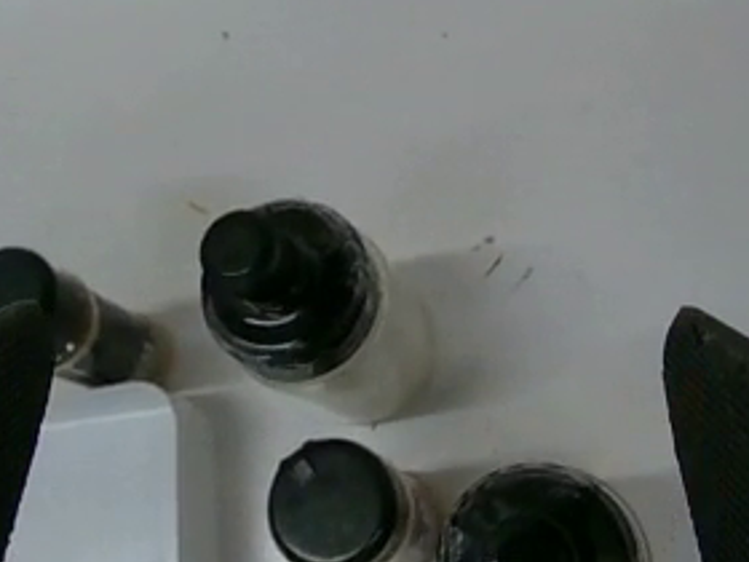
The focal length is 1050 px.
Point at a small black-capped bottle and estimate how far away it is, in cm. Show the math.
Pixel: (303, 303)
Edge pixels: (251, 374), (376, 249)
Apparent size = sqrt((376 - 251)**2 + (374 - 249)**2) = 177 px
Real size ~ 5.8 cm
Depth = focal length * real size / apparent size = 1050 * 5.8 / 177 = 34.4 cm
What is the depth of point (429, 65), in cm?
48.4
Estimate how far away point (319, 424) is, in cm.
43.7
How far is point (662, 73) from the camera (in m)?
0.46
